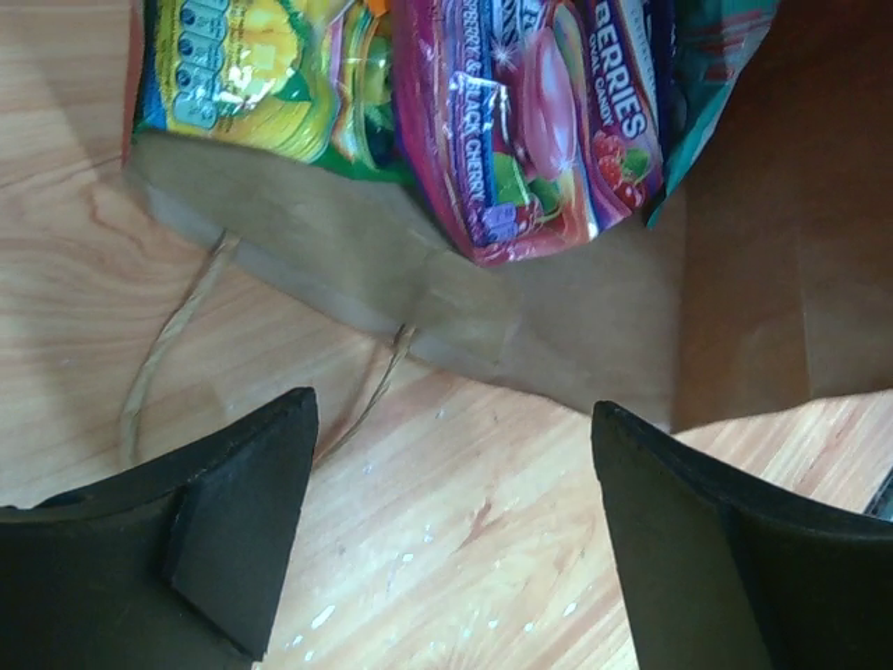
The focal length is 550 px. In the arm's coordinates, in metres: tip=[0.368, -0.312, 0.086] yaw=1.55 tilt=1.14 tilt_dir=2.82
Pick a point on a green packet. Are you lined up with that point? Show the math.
Green packet: at (286, 77)
Going straight down, the gripper lands at: (353, 413)
Error right in the picture ≈ -0.044 m
Error up in the picture ≈ 0.104 m
Picture right, in the arm's axes = (cos(yaw), sin(yaw)) = (cos(1.55), sin(1.55)) = (0.021, 1.000)
Picture up, in the arm's axes = (-sin(yaw), cos(yaw)) = (-1.000, 0.021)
Move = error right × picture right + error up × picture up = -0.044 × (0.021, 1.000) + 0.104 × (-1.000, 0.021) = (-0.105, -0.042) m
Target = tip + move = (0.368, -0.312) + (-0.105, -0.042) = (0.263, -0.354) m
Length of the move = √((-0.105)² + (-0.042)²) = 0.113 m
Lined up (within 0.02 m)? 0.113 ≥ 0.02, so no
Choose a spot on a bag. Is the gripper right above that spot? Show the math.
Bag: at (798, 191)
Going straight down, the gripper lands at: (353, 413)
Error right in the picture ≈ 0.171 m
Error up in the picture ≈ 0.103 m
Picture right, in the arm's axes = (cos(yaw), sin(yaw)) = (cos(1.55), sin(1.55)) = (0.021, 1.000)
Picture up, in the arm's axes = (-sin(yaw), cos(yaw)) = (-1.000, 0.021)
Move = error right × picture right + error up × picture up = 0.171 × (0.021, 1.000) + 0.103 × (-1.000, 0.021) = (-0.099, 0.173) m
Target = tip + move = (0.368, -0.312) + (-0.099, 0.173) = (0.269, -0.139) m
Length of the move = √((-0.099)² + 0.173²) = 0.199 m
Lined up (within 0.02 m)? 0.199 ≥ 0.02, so no
